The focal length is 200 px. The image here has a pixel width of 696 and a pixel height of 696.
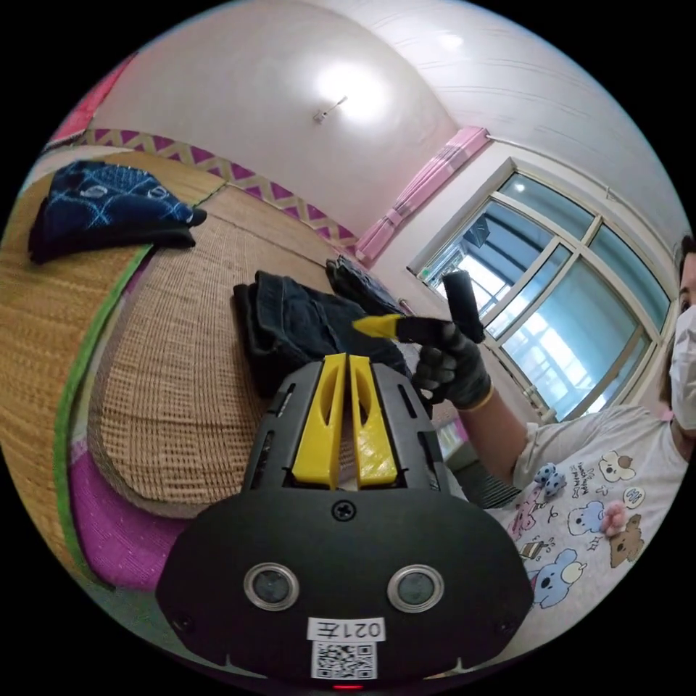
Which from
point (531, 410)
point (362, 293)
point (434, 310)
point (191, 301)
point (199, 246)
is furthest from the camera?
point (434, 310)

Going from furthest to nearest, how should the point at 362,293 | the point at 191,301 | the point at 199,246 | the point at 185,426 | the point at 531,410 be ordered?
1. the point at 531,410
2. the point at 362,293
3. the point at 199,246
4. the point at 191,301
5. the point at 185,426

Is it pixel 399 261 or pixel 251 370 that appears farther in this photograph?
pixel 399 261

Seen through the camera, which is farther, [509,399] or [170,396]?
[509,399]

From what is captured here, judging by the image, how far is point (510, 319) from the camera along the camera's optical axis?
1.373m

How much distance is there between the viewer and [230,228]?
1.842 ft

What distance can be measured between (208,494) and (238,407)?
11.4 cm

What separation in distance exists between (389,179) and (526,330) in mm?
1986

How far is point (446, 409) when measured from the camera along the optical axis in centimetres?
68.3

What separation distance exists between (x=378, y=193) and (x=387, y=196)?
0.351ft

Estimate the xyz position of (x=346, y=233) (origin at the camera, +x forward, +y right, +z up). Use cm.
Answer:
(209.7, -7.4, 138.6)

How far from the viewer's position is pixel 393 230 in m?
1.913

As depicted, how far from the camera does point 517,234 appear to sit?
2011mm

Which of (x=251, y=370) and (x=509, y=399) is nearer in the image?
(x=251, y=370)

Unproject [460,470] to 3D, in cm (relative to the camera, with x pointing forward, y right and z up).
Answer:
(123.1, 78.2, -83.3)

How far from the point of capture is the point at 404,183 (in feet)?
5.649

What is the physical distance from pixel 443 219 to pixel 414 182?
21.76 inches

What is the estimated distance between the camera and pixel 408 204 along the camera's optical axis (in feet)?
5.707

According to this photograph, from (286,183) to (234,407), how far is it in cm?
210.4

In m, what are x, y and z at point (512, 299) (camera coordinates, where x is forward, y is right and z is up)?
(1.341, 1.322, 0.466)

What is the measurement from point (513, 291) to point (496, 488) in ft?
4.943

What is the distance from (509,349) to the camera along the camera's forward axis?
139.8 centimetres

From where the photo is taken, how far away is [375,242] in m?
1.988
